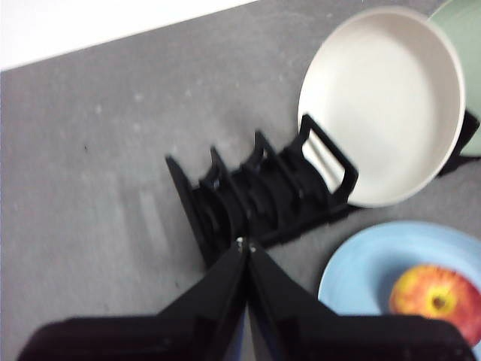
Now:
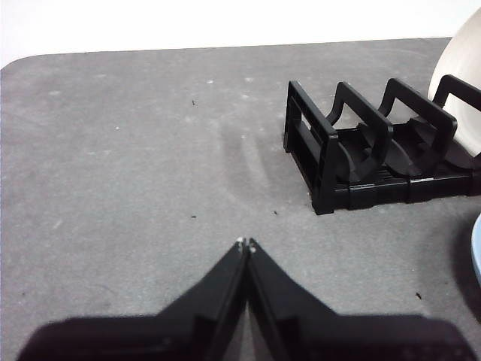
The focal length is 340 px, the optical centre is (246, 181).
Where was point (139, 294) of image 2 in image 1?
out of view
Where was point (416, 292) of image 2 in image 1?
hidden
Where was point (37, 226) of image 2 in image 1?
out of view
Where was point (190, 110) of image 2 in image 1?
[84, 161]
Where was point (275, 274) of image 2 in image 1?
on the gripper
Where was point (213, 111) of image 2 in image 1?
[107, 158]
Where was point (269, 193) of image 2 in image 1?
[169, 262]
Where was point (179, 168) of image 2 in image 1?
[86, 251]
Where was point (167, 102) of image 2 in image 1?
[59, 154]
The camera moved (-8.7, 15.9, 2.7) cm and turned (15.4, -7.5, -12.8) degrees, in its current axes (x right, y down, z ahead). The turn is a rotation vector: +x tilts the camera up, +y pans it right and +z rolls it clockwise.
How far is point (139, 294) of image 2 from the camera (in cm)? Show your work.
Match in image 1: out of view, so can't triangulate
Estimated depth ≈ 23.3 cm
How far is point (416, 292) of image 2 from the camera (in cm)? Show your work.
Match in image 1: hidden, so can't triangulate
Estimated depth ≈ 23.5 cm
